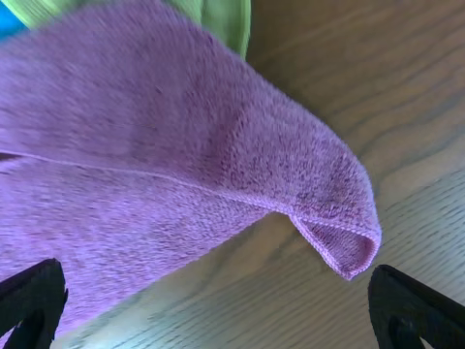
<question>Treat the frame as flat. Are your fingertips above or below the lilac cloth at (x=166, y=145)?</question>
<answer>below</answer>
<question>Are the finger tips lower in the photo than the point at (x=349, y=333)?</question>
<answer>no</answer>
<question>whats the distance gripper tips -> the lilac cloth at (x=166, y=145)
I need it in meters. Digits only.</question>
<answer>0.080</answer>
